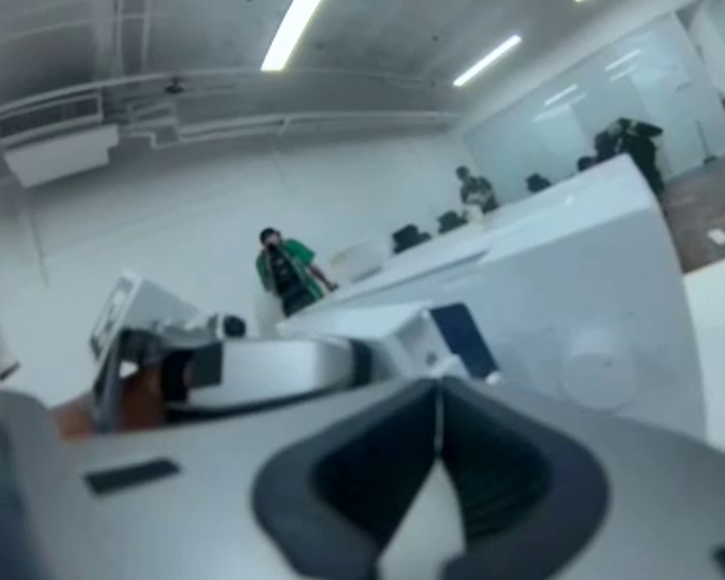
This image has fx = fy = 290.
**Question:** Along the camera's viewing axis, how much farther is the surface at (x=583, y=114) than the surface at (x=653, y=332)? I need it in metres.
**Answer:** 3.10

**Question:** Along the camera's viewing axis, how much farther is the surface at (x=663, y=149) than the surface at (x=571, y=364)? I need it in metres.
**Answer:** 2.39

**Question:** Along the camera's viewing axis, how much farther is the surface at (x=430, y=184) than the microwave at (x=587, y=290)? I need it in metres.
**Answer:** 4.42

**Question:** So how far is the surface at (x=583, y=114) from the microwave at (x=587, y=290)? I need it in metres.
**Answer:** 5.25

